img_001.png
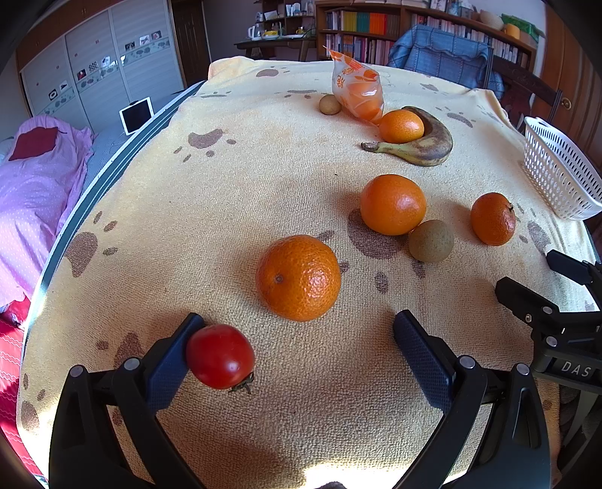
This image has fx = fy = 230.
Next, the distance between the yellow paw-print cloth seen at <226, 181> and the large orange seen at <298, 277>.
Taking depth into account, the yellow paw-print cloth seen at <226, 181> and the large orange seen at <298, 277> are 121 millimetres apart.
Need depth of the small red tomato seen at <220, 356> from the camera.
Looking through the camera, the small red tomato seen at <220, 356> is about 79 millimetres away.
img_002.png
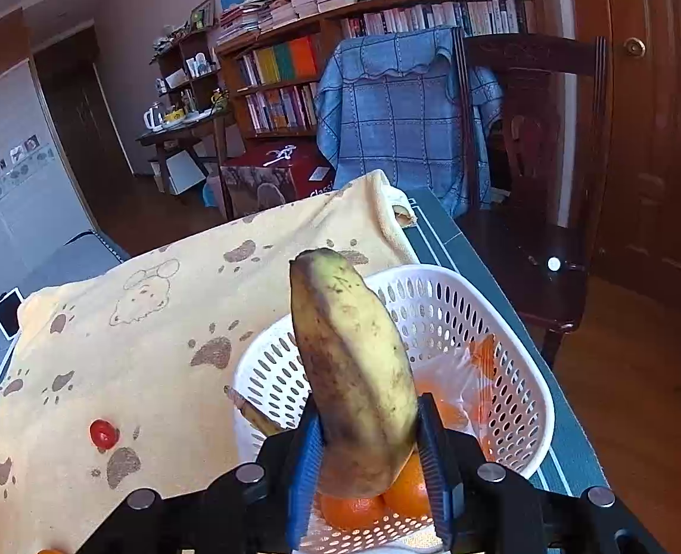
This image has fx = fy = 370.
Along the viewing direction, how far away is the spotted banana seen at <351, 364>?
Seen from the camera, the spotted banana seen at <351, 364> lies at a depth of 99 millimetres.
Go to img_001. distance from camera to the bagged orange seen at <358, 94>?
The camera sees the bagged orange seen at <358, 94> at a depth of 183 millimetres.
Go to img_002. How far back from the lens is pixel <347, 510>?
Pixel <347, 510> lies at roughly 179 millimetres from the camera.
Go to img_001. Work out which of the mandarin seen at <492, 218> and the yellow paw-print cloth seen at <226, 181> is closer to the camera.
Comparing how far the mandarin seen at <492, 218> and the yellow paw-print cloth seen at <226, 181> are from the camera, the nearer is the mandarin.
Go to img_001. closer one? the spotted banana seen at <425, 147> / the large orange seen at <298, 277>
In the depth comparison of the spotted banana seen at <425, 147> and the large orange seen at <298, 277>, the closer one is the large orange.
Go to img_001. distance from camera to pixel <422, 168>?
The distance between the lens and pixel <422, 168> is 182 millimetres.
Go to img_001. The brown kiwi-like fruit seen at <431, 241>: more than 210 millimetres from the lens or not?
No
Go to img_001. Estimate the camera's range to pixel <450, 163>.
The range from the camera to pixel <450, 163> is 191 millimetres.
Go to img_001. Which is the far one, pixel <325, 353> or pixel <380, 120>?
Checking pixel <325, 353> against pixel <380, 120>, the farther from the camera turns out to be pixel <380, 120>.
